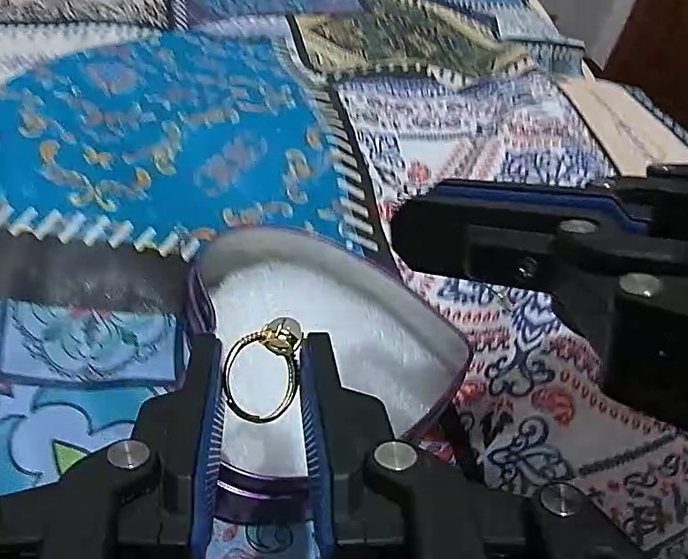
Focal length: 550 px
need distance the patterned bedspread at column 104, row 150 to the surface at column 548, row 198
19.8 cm

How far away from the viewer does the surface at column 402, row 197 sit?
28.2 cm

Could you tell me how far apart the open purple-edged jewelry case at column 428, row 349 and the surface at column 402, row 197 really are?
11.5 cm

